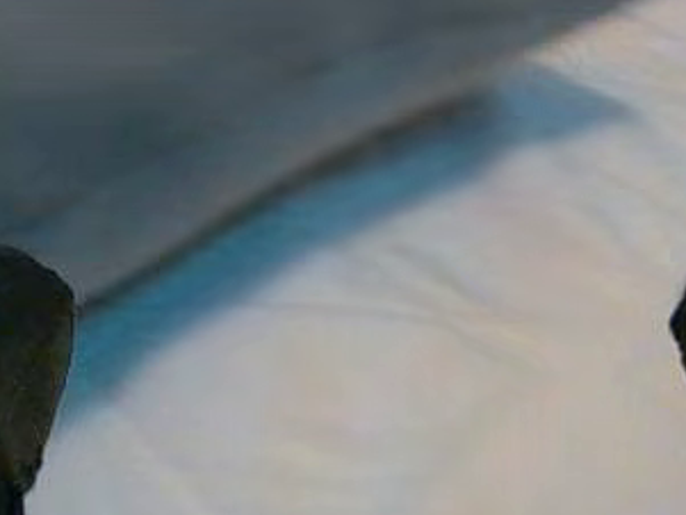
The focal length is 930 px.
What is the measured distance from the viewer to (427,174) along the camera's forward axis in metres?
0.35

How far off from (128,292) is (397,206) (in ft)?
0.33

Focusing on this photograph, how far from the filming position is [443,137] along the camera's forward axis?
1.196 feet

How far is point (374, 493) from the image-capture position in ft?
0.82

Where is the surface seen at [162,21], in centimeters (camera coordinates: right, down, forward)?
(-4.8, -6.3, 24.1)

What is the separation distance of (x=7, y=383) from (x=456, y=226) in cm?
25.8

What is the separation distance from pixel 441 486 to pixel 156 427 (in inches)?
3.23

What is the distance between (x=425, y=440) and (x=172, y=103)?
0.12m

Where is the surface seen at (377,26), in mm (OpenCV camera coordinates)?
(10, -72, 284)

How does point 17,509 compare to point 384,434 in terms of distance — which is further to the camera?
point 384,434

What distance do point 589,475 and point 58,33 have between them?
0.18 metres

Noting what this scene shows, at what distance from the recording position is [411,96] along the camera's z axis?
0.31 m

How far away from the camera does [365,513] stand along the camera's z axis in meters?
0.25

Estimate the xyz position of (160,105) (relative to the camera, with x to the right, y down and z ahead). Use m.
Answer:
(-0.049, -0.041, 0.243)

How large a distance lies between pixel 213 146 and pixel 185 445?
85 mm

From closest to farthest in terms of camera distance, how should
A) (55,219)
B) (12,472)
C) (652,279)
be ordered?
(12,472), (55,219), (652,279)

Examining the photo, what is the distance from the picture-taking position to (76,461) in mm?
256

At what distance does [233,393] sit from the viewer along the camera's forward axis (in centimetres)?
27.3

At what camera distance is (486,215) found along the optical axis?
33.2cm

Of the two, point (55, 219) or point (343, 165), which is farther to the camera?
point (343, 165)

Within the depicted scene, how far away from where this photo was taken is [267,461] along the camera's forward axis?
0.26 m

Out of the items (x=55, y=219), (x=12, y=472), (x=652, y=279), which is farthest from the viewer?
(x=652, y=279)

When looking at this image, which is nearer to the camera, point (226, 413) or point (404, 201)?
point (226, 413)
